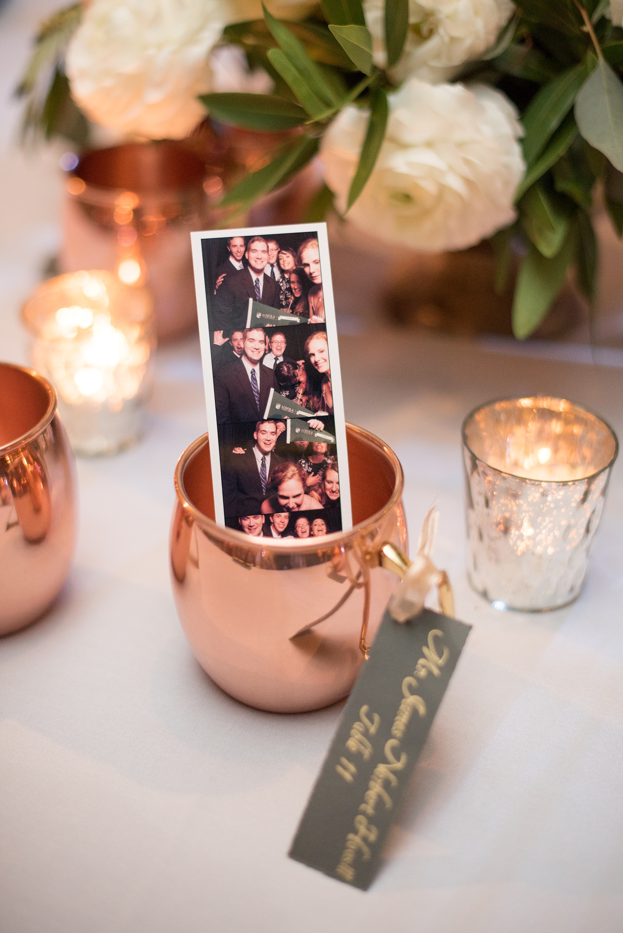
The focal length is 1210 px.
how wide the mercury glass votive holder at pixel 94,354 is?
Answer:
6cm
What gripper opening do I need for the photo booth strip?
Answer:
5cm
So how far away from us is the ivory ribbon bow in this picture?
Answer:
39cm
Length of the mercury glass votive holder at pixel 94,354?
Answer:
9cm
Find the real distance, not the image one, between the ivory ribbon bow at pixel 423,578 and the mercury glass votive holder at pixel 94,354.
Answer:
29cm
